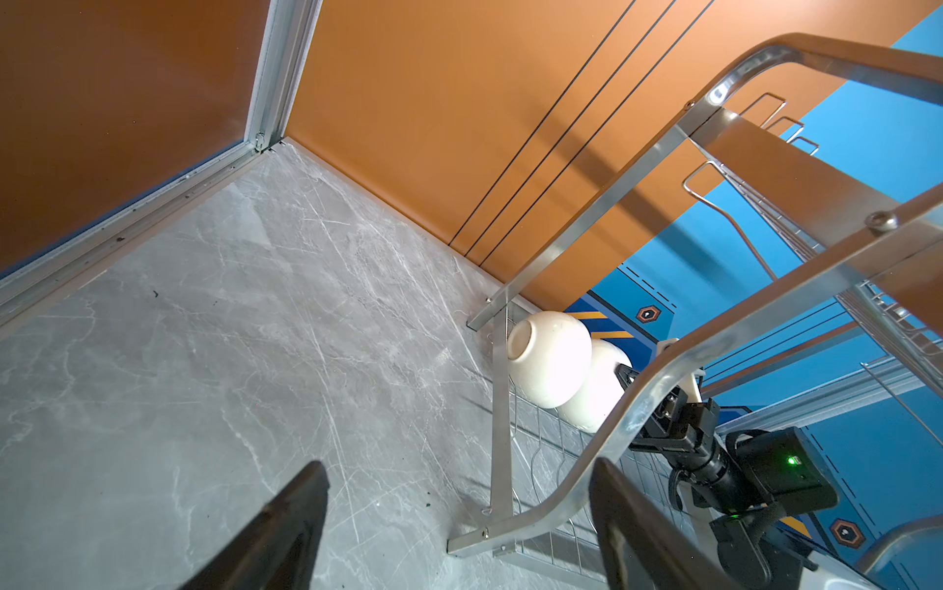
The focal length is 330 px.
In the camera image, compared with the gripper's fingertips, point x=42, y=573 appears lower.
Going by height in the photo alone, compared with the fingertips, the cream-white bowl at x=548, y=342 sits higher.
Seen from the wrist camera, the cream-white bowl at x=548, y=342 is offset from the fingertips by 10 cm right.
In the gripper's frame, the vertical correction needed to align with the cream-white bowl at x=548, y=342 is 13 cm down.
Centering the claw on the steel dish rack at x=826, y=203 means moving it 21 cm right and 4 cm up.
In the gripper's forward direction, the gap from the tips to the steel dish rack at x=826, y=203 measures 12 cm.
